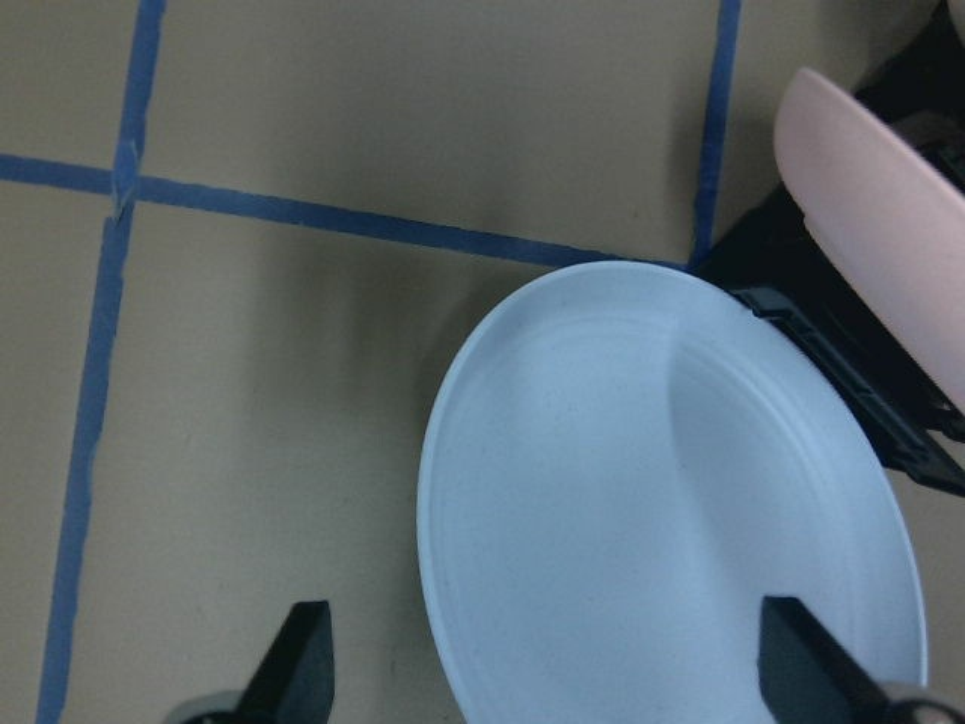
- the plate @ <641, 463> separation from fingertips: 12 cm.
